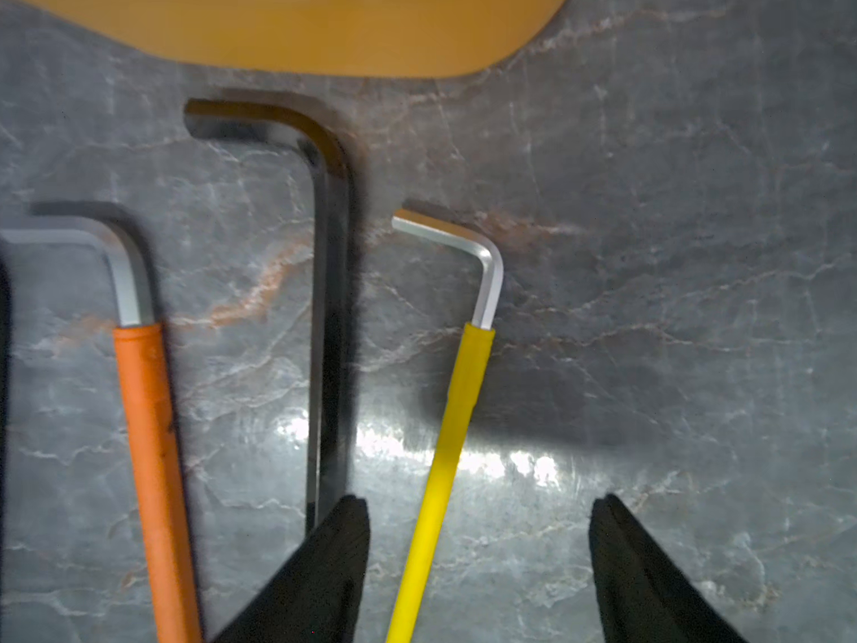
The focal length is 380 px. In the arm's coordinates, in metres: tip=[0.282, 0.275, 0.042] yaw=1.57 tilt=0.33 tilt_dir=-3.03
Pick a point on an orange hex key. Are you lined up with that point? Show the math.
Orange hex key: at (139, 335)
Going straight down, the gripper lands at: (478, 454)
Gap right in the image ≈ -0.105 m
Gap up in the image ≈ 0.039 m
Image right, in the arm's axes = (cos(yaw), sin(yaw)) = (cos(1.57), sin(1.57)) = (0.001, 1.000)
Image up, in the arm's axes = (-sin(yaw), cos(yaw)) = (-1.000, 0.001)
Move = gap right * image right + gap up * image up = -0.105 * (0.001, 1.000) + 0.039 * (-1.000, 0.001) = (-0.039, -0.105) m
New position = tip + move = (0.282, 0.275) + (-0.039, -0.105) = (0.243, 0.170) m
Distance to move = sqrt((-0.039)^2 + (-0.105)^2) = 0.112 m
Lined up (within 0.02 m)? 0.112 >= 0.02, so no
